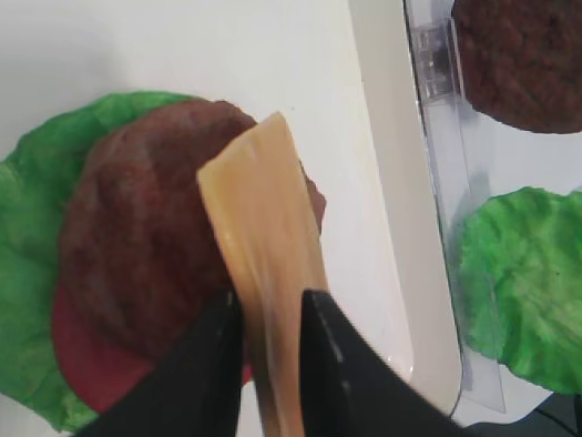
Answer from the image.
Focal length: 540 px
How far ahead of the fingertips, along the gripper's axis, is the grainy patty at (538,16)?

Roughly 5.7 inches.

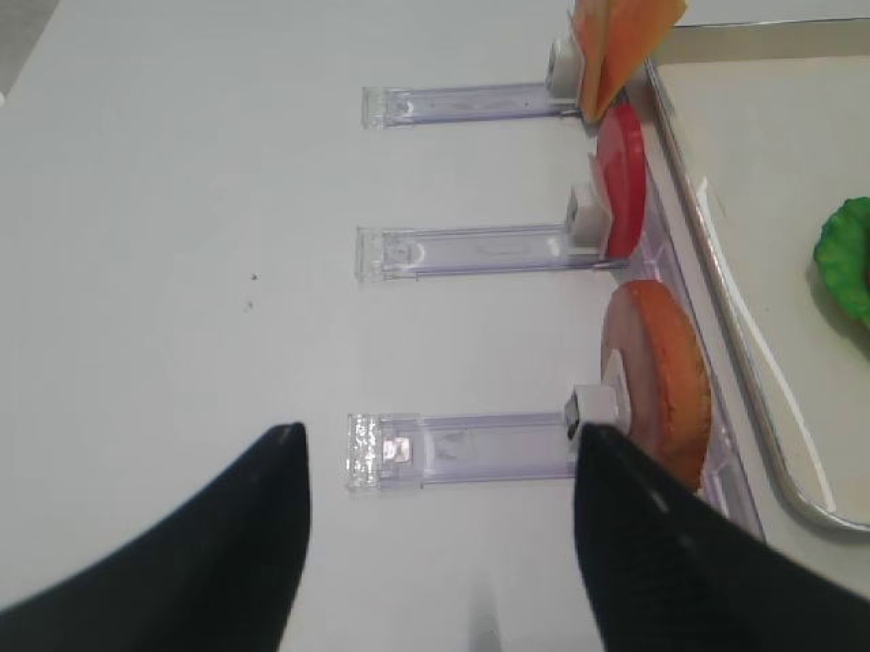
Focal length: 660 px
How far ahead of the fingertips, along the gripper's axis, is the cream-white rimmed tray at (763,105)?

Roughly 15.0 inches.

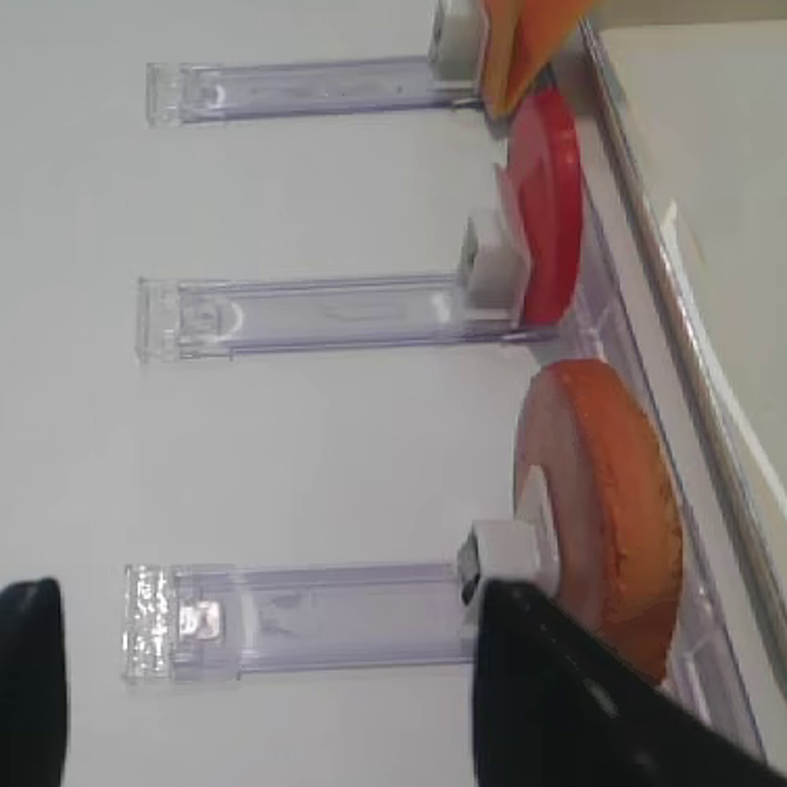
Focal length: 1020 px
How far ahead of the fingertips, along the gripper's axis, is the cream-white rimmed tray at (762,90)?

Roughly 15.0 inches.

